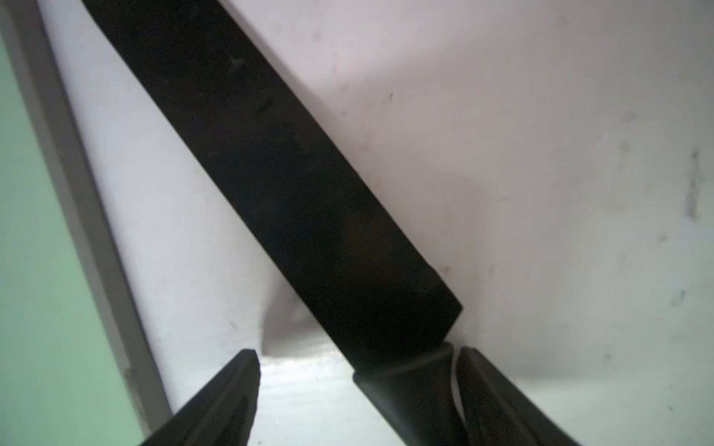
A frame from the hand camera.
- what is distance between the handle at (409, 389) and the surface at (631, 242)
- 8.8 cm
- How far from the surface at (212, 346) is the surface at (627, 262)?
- 15.6 cm
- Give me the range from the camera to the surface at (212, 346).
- 10.1 cm
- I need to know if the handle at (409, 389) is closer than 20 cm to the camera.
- Yep
